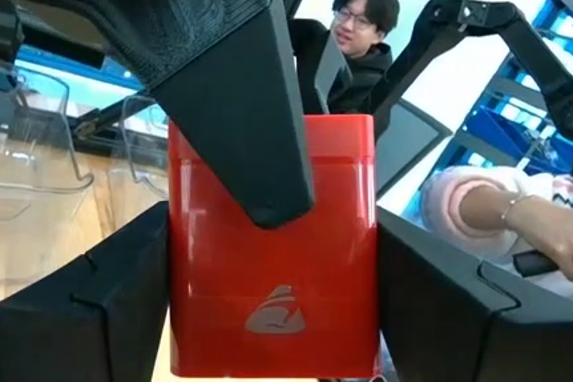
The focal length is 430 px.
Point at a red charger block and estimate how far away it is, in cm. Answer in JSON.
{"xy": [277, 309], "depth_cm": 8.7}
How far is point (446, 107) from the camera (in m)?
3.28
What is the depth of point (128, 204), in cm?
50.4
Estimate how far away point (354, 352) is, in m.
0.09
